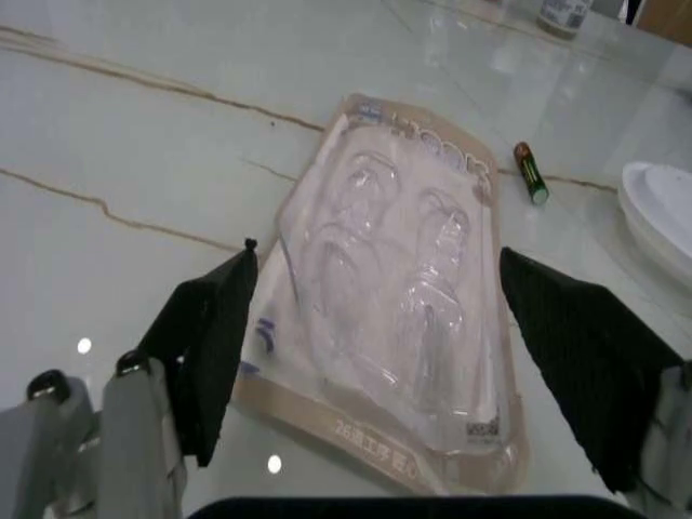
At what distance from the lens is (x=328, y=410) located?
0.129 metres

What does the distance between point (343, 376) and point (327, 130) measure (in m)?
0.127

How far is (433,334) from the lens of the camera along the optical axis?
0.149m

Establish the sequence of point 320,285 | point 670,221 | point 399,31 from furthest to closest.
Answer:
point 399,31
point 670,221
point 320,285

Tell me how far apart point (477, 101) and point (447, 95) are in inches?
1.12

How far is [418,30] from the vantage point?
37.3 centimetres

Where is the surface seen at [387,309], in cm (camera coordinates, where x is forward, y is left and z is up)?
(15.1, -2.0, -1.5)

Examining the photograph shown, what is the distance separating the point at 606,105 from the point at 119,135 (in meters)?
0.427

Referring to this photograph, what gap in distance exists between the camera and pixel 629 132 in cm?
32.2

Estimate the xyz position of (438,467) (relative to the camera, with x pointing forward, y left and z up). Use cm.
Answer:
(12.5, -3.5, -5.5)

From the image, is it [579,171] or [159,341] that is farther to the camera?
[579,171]

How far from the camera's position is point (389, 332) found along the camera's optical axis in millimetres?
147

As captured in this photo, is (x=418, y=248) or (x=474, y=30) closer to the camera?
(x=418, y=248)

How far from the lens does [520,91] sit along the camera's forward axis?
328 mm

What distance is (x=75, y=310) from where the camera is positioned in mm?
133

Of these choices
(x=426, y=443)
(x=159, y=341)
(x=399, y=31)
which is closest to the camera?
(x=159, y=341)

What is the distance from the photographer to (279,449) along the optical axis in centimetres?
11.9

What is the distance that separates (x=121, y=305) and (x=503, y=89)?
13.09 inches

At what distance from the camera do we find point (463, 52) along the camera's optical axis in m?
0.361

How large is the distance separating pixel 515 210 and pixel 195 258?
188mm

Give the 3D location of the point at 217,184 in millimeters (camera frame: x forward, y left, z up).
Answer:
(185, 65, 31)

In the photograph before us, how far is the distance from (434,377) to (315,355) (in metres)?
0.049

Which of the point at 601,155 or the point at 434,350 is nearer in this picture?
the point at 434,350
